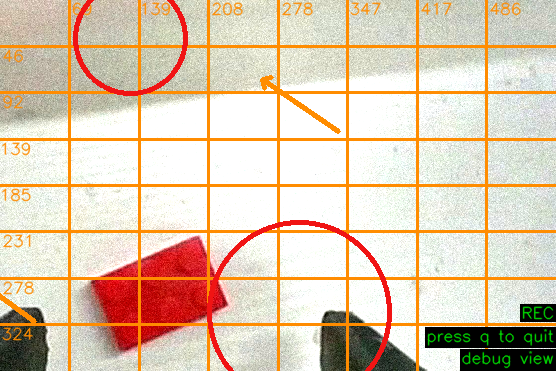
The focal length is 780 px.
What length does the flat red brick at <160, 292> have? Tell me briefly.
About 24 millimetres.
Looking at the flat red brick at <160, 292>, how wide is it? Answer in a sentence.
I'd put it at 16 millimetres.
